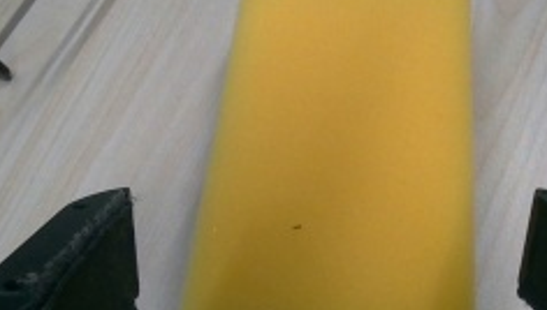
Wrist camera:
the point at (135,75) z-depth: 7.7 inches
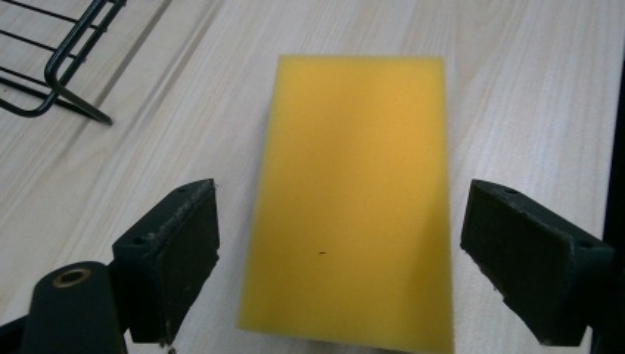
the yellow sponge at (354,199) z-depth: 4.5 inches
